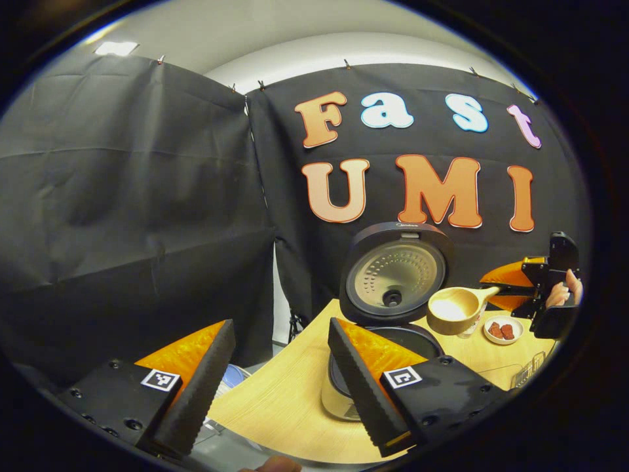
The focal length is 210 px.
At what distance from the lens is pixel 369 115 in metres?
0.802

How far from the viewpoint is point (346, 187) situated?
3.073 ft

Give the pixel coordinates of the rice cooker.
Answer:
(344, 396)

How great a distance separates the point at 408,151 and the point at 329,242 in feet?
2.039

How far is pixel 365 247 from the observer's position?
14.36 inches

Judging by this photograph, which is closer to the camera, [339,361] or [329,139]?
[339,361]

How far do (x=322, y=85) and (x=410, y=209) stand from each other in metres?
0.861

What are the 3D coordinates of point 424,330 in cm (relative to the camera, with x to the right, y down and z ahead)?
(27.2, 24.1, 39.9)

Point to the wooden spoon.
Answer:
[453, 308]

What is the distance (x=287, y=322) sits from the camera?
1.328 metres

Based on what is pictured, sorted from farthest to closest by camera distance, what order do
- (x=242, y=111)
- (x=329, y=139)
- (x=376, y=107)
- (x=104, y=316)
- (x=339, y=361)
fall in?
(x=242, y=111), (x=329, y=139), (x=376, y=107), (x=104, y=316), (x=339, y=361)

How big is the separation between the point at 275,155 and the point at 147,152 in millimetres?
734

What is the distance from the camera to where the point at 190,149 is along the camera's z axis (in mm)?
659

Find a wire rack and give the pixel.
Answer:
(527, 375)

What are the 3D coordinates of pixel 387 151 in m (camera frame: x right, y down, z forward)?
(0.330, -0.407, 0.801)

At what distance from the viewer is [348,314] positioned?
0.437 metres

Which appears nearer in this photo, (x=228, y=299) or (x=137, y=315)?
(x=137, y=315)

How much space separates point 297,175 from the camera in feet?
3.561

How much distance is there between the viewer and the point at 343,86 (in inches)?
32.33

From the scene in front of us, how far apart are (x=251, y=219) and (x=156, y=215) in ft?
1.732
